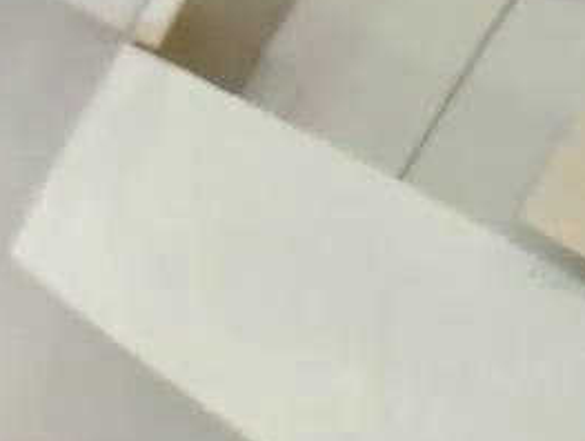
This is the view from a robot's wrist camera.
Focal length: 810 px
The distance from the camera to the spot at pixel (568, 208) is 0.280 m.
The distance from the camera to the spot at pixel (43, 433) is 0.515 m.
The distance from the camera to the spot at pixel (328, 47) is 0.485 m.
The distance from the camera to the spot at pixel (45, 328) is 0.532 m.
The distance from the camera to the spot at pixel (281, 223) is 0.346 m.
